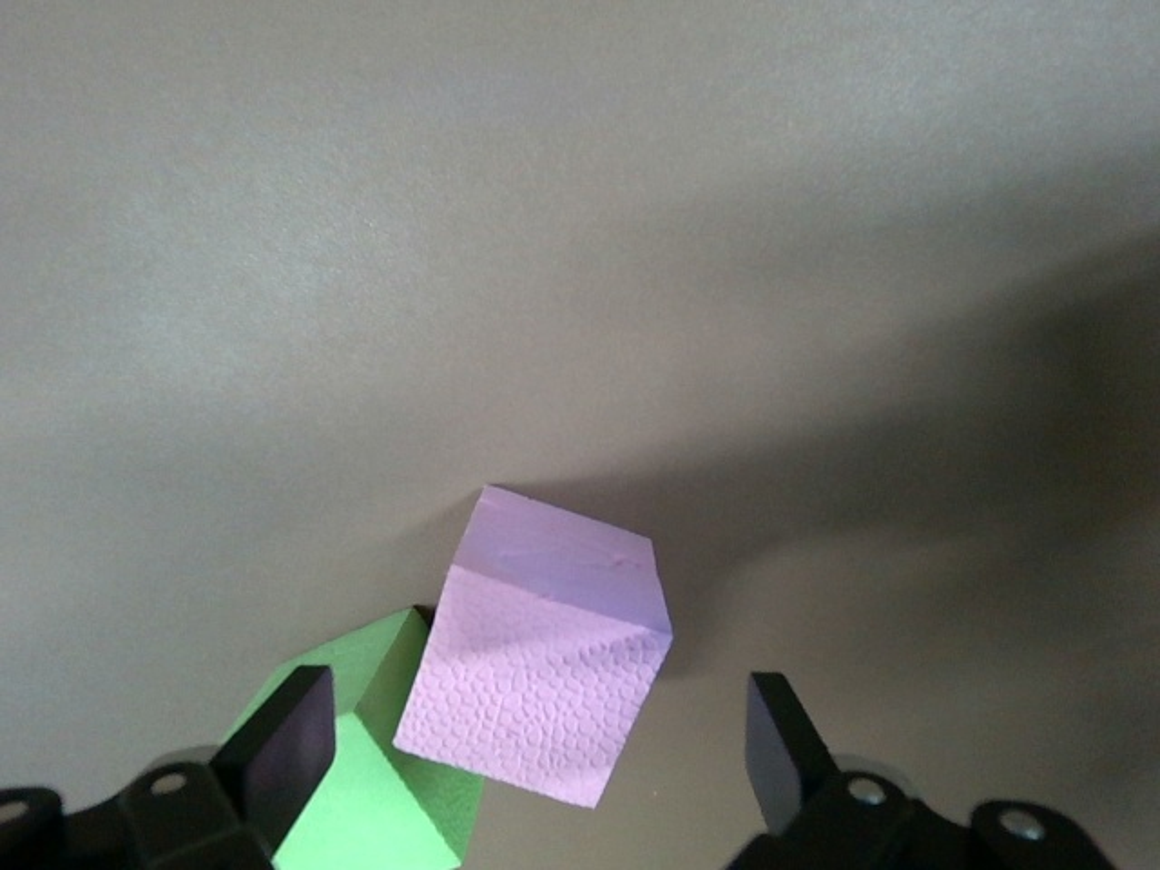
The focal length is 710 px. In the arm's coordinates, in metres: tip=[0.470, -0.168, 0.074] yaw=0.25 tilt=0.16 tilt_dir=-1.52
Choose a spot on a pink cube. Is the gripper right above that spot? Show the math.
Pink cube: at (533, 666)
Spot straight below the gripper: (547, 667)
Offset right in the image ≈ -0.003 m
Offset up in the image ≈ 0.001 m
Image right, in the arm's axes = (cos(yaw), sin(yaw)) = (cos(0.25), sin(0.25)) = (0.969, 0.247)
Image up, in the arm's axes = (-sin(yaw), cos(yaw)) = (-0.247, 0.969)
Move = offset right × image right + offset up × image up = -0.003 × (0.969, 0.247) + 0.001 × (-0.247, 0.969) = (-0.003, 0.000) m
Target = tip + move = (0.470, -0.168) + (-0.003, 0.000) = (0.467, -0.168) m
Distance to move = √((-0.003)² + 0.000²) = 0.003 m
Lined up (within 0.02 m)? 0.003 < 0.02, so yes
